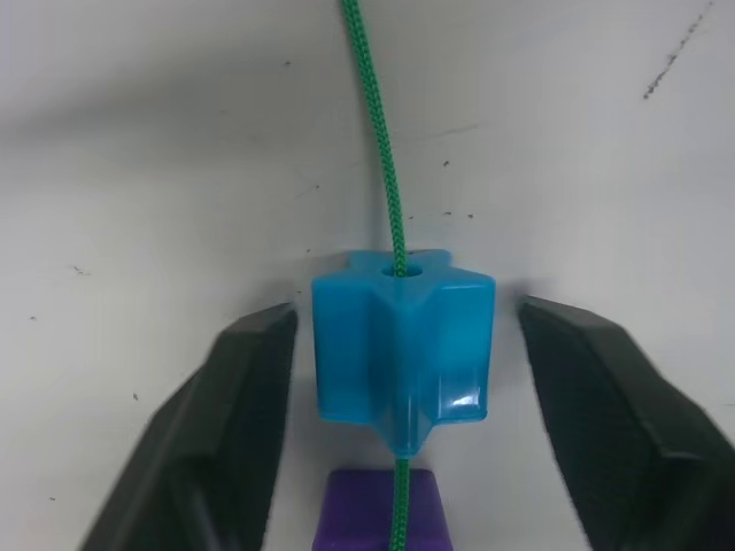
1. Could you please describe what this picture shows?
A blue star-shaped bead and a purple piece lie along a green cord on a marked, whitish surface, with two dark gripper fingers on either side of the blue bead.
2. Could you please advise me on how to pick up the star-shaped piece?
Grip its sides gently, minding the cord.
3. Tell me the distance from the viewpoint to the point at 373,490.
10.4 cm
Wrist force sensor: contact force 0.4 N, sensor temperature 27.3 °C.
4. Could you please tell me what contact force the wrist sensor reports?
The wrist sensor reports a contact force of 0.4 N.
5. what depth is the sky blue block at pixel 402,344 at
7.5 cm
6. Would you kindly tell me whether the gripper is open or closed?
It is open.
